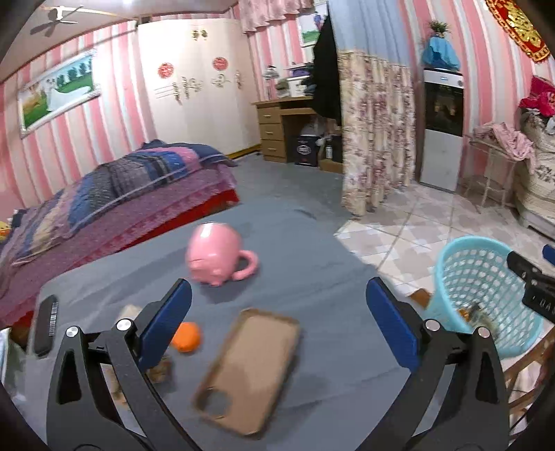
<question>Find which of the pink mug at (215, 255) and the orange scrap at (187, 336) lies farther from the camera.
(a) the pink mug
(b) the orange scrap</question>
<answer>a</answer>
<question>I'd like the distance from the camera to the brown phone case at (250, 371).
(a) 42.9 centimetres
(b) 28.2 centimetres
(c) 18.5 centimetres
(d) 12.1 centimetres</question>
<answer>c</answer>
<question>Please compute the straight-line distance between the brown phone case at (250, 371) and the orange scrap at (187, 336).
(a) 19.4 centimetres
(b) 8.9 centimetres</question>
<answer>b</answer>
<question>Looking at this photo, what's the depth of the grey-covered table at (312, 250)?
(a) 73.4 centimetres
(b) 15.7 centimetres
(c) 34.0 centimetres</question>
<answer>c</answer>
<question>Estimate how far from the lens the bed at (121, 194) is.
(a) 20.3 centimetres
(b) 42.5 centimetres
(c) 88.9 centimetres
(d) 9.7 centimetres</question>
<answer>c</answer>
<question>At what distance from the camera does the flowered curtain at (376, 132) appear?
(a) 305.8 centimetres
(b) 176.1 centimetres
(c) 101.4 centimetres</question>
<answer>c</answer>
